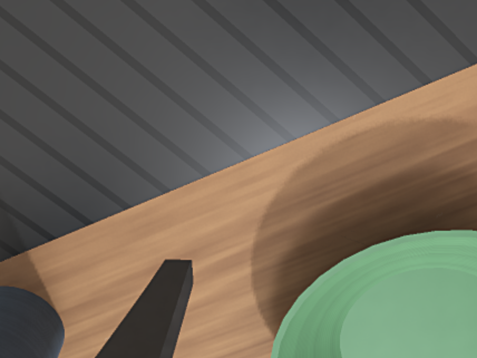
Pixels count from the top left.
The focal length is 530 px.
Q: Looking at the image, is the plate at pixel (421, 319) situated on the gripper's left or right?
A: right
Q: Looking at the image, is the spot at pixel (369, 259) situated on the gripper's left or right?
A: right
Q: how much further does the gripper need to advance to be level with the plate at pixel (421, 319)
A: ~9.7 cm
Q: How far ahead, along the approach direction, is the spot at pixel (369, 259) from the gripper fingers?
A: ~8.0 cm
